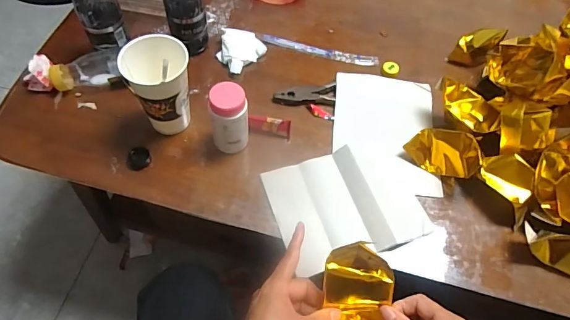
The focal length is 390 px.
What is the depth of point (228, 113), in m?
0.531
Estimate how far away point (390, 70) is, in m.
0.688
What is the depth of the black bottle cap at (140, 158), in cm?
56.5
